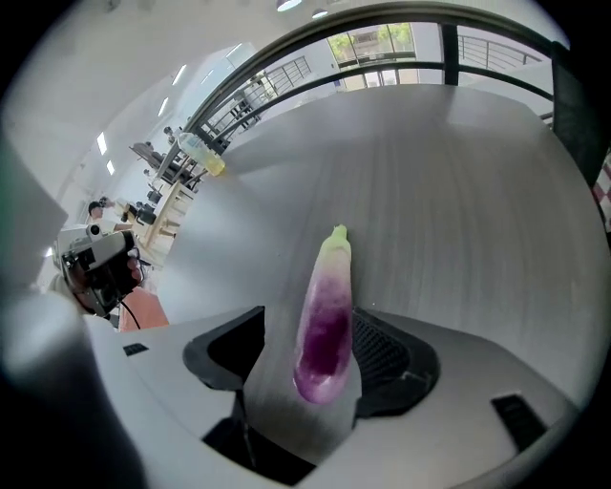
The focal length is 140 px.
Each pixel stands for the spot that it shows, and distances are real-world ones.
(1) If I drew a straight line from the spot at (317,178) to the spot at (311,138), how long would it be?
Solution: About 14.0 centimeters
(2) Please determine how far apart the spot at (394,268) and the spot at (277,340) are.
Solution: About 16.2 centimeters
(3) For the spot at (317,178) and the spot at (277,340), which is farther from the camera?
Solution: The spot at (317,178)
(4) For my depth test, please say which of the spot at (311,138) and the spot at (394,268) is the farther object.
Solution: The spot at (311,138)
